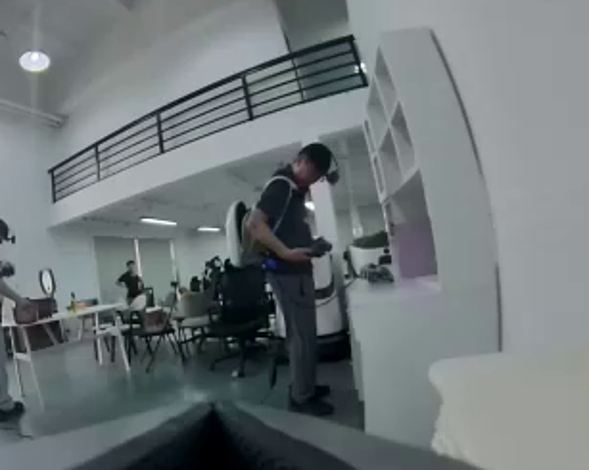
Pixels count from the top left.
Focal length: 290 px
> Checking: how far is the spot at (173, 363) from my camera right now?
2663 millimetres
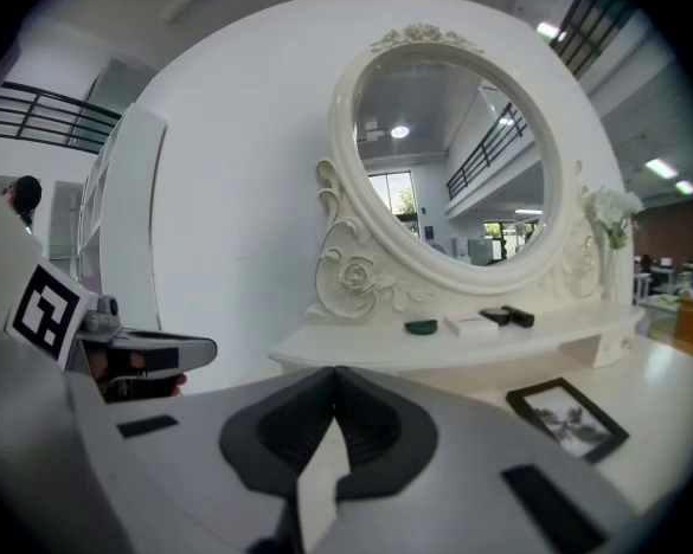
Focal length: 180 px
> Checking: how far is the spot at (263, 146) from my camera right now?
396 millimetres
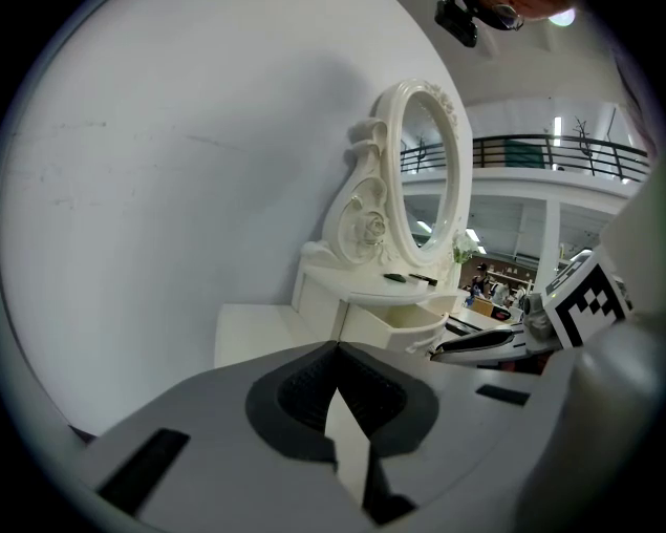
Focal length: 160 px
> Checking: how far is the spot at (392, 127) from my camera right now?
264 millimetres
